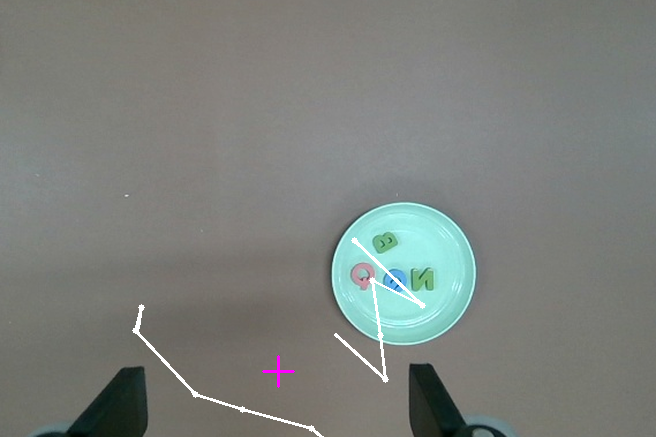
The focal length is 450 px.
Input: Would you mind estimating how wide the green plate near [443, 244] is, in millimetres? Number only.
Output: 198
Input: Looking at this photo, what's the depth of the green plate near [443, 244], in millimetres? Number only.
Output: 625
